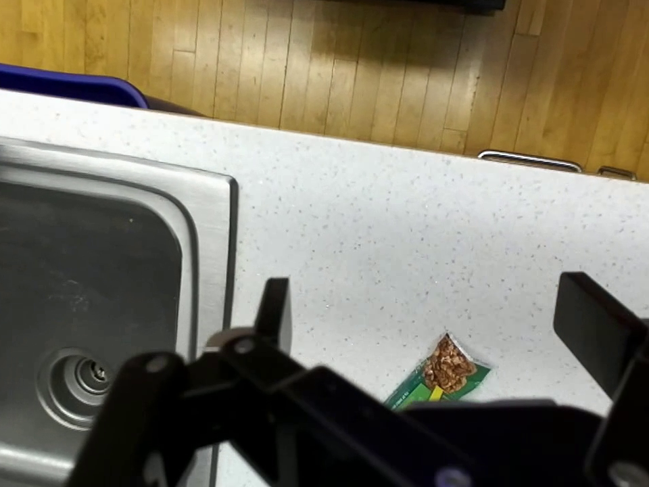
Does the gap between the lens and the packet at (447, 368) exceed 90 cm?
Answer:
No
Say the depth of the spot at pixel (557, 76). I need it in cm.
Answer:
115.2 cm from the camera.
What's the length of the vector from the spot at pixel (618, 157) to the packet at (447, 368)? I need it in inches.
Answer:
About 40.3 in, straight-line.
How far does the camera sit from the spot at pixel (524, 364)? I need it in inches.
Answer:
I'd say 16.5 in.
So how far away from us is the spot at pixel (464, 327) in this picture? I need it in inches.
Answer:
Estimated at 16.5 in.
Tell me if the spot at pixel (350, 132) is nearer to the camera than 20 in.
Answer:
No
